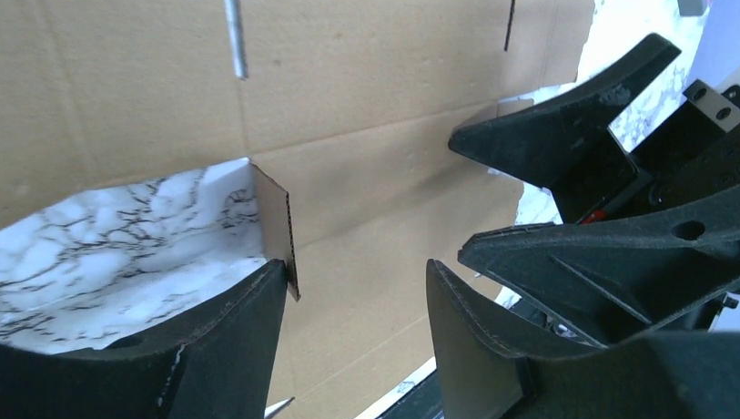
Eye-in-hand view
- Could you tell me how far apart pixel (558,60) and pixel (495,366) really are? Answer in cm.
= 29.9
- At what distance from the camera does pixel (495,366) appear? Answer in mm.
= 67
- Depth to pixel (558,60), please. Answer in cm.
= 30.1
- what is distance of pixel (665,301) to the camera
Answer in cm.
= 15.5
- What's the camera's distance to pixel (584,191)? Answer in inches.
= 9.1
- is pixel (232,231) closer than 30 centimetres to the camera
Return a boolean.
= True
